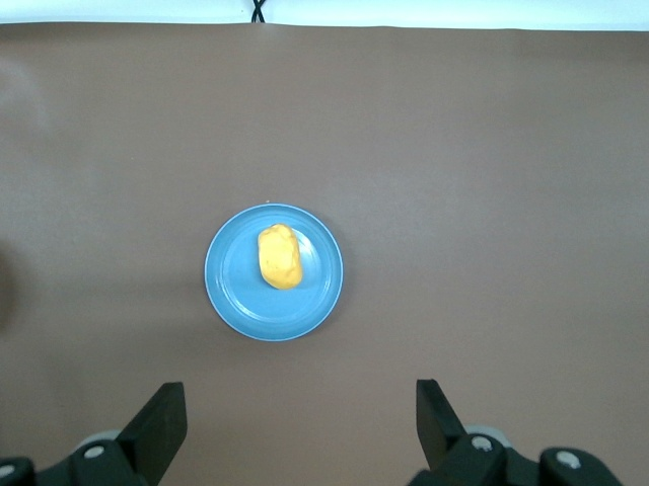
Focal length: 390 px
Which of the plate at (231, 295) or the potato would a compact lightbox less easily hold for photographing?
=> the plate
If a lidar swept both from the same distance, which of the potato or the plate at (231, 295) would it hit with more beams?
=> the plate
